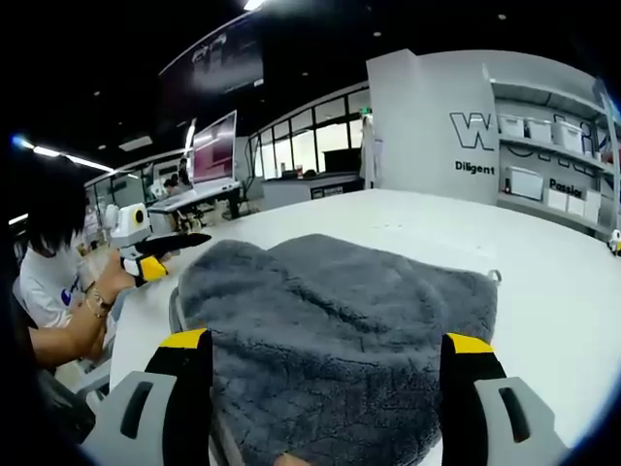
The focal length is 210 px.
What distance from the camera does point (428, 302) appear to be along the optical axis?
182 millimetres

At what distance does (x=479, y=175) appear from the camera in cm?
182.7

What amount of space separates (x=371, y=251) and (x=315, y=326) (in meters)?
0.192

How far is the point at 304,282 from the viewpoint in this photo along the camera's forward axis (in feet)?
0.765

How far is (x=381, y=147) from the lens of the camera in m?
2.533

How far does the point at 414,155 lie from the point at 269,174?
4.646 metres

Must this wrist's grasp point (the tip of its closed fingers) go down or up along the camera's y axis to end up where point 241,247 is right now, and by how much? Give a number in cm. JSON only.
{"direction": "up", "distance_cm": 4.9}

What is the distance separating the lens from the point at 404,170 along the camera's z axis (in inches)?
98.65

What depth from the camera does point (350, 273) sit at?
0.251 m

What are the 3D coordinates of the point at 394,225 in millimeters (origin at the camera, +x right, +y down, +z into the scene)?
(178, -43, 495)

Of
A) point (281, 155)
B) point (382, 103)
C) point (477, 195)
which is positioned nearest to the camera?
point (477, 195)

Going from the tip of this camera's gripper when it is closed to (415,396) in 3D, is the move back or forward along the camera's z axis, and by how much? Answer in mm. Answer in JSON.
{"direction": "back", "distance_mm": 32}

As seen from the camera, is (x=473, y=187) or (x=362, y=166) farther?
(x=362, y=166)

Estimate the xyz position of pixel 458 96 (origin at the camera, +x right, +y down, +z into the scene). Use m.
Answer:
(1.650, -1.787, 1.611)

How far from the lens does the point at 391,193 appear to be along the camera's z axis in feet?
3.225

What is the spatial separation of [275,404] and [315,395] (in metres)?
0.029

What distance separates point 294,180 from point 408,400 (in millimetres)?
2528

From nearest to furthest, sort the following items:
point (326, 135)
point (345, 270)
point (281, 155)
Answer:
1. point (345, 270)
2. point (326, 135)
3. point (281, 155)

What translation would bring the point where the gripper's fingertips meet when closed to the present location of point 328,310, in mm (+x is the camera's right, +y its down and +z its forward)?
(-6, 12, 70)

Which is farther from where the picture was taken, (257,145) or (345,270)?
(257,145)

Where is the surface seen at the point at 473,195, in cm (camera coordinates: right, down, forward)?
(183.2, -57.7, 198.4)

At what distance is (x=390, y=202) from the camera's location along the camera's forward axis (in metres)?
0.773

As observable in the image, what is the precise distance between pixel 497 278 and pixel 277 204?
291.0 cm

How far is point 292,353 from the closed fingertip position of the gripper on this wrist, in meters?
0.043

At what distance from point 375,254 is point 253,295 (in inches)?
7.54

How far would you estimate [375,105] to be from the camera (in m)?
2.352
